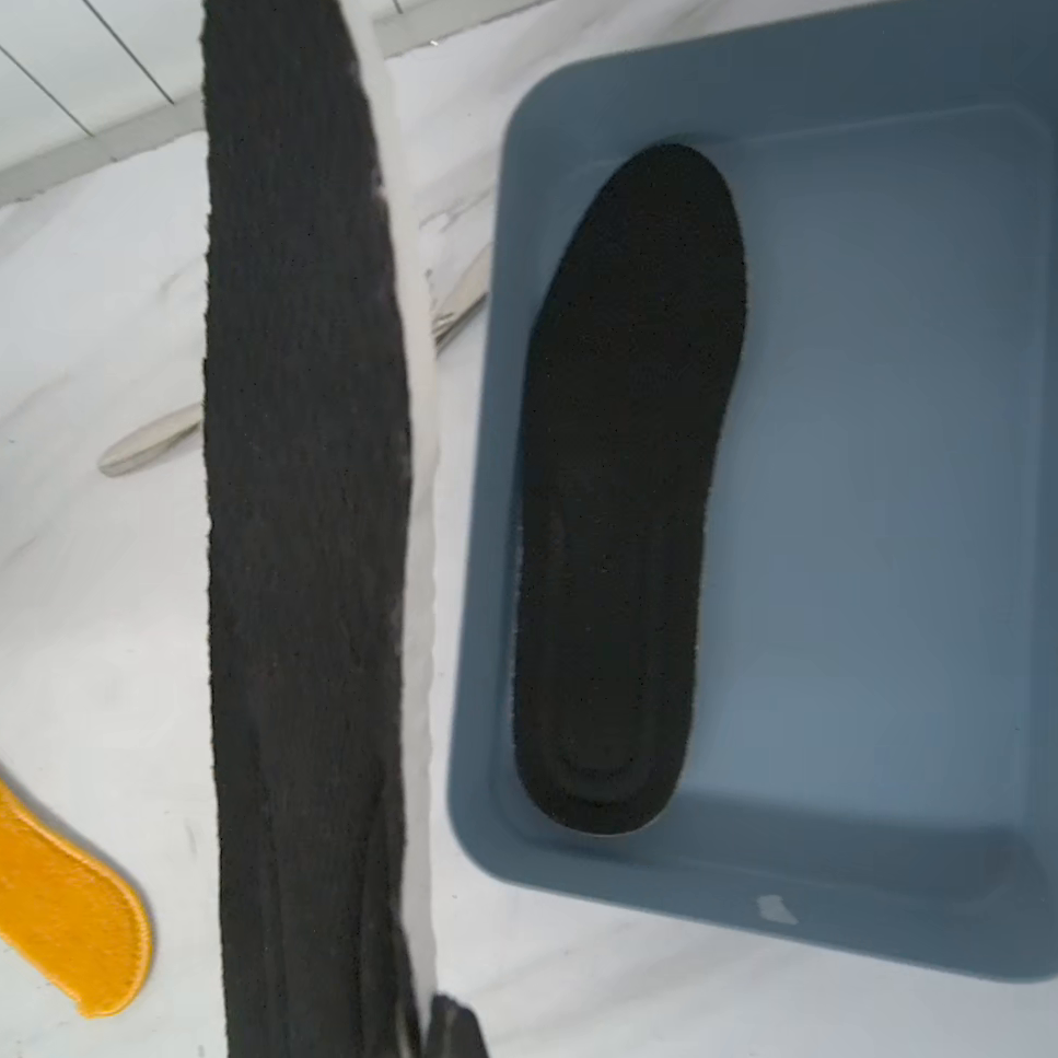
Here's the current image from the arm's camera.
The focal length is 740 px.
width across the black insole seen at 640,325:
2.7 in.
